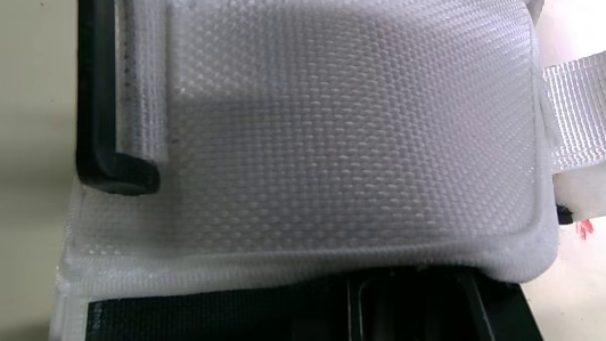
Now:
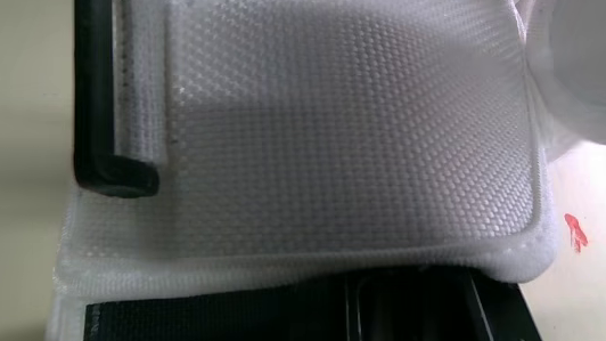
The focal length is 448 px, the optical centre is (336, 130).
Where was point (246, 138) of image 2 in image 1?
moved
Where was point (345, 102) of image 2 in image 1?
moved
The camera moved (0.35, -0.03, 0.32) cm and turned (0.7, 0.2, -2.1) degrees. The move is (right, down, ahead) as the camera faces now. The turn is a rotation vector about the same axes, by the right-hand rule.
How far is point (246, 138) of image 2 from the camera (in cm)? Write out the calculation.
Same point in image 1: it moved, so can't triangulate
Estimated depth ≈ 6.6 cm
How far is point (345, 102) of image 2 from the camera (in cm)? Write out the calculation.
Same point in image 1: it moved, so can't triangulate
Estimated depth ≈ 6.7 cm
